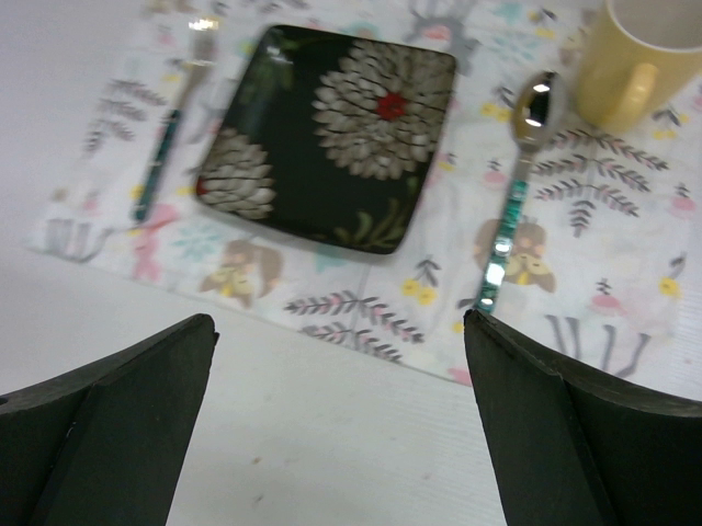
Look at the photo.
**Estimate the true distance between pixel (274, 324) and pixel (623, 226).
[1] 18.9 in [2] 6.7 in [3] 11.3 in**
[3]

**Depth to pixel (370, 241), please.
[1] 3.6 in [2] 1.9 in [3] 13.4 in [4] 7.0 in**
[3]

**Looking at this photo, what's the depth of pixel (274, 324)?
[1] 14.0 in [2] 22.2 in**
[1]

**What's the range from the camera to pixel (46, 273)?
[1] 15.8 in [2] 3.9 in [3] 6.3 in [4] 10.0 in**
[1]

